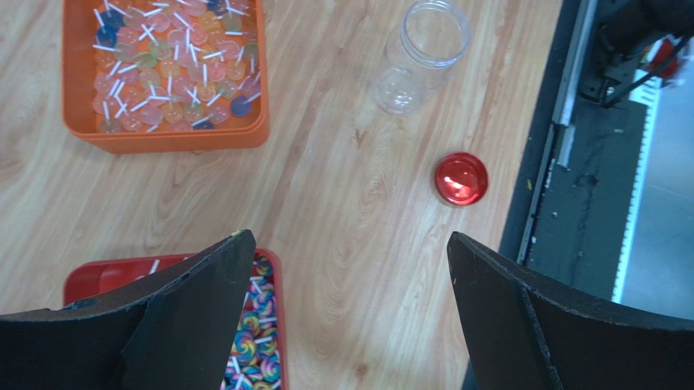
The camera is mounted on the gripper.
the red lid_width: 64 millimeters.
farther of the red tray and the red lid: The red lid.
